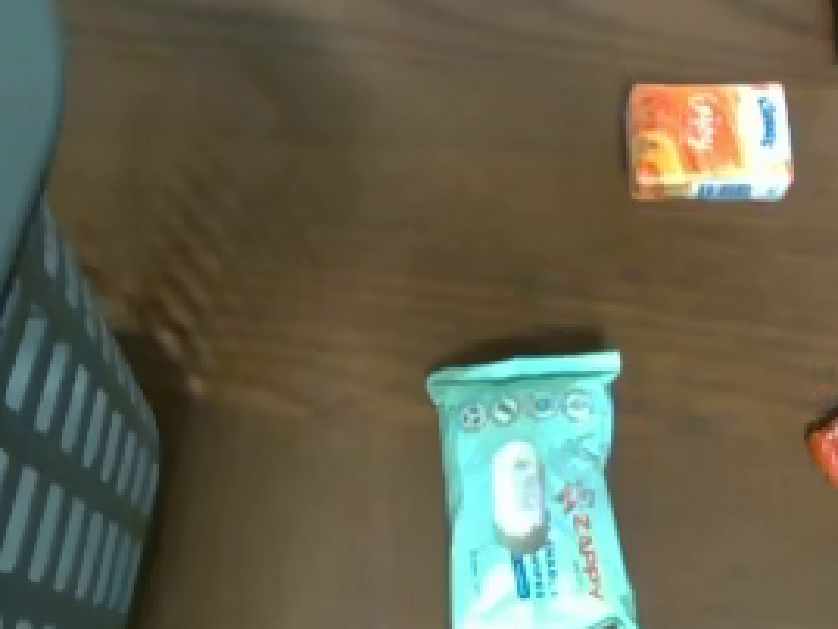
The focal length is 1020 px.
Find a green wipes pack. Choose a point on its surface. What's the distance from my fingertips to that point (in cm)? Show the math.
Where the fingertips would meet: pixel (409, 587), depth ≈ 9.5 cm
Green wipes pack: pixel (543, 590), depth ≈ 39.3 cm
Forward = object depth − fingertip depth = 39.3 − 9.5 = 29.8 cm
Right of the fingertips ≈ 4.9 cm
Down from the fingertips ≈ 10.7 cm
Total distance = √(forward² + right² + down²) = √(29.8² + 4.9² + 10.7²) = 32.0 cm
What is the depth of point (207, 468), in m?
0.454
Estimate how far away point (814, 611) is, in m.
0.417
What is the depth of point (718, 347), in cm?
46.8
